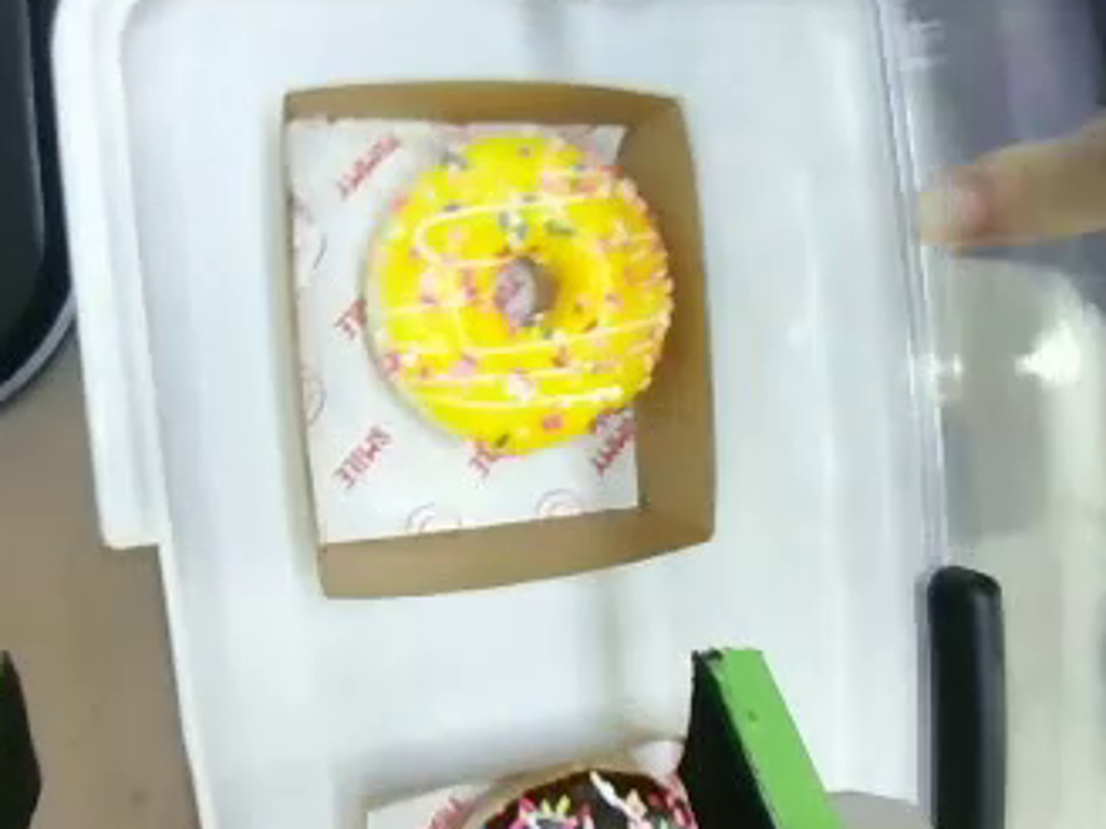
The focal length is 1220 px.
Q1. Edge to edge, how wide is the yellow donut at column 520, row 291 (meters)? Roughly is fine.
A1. I'd estimate 0.09 m.

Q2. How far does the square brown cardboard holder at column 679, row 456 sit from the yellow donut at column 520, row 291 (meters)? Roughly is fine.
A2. It comes to 0.08 m.

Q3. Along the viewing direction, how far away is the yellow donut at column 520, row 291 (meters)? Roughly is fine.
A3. Its depth is about 0.35 m.

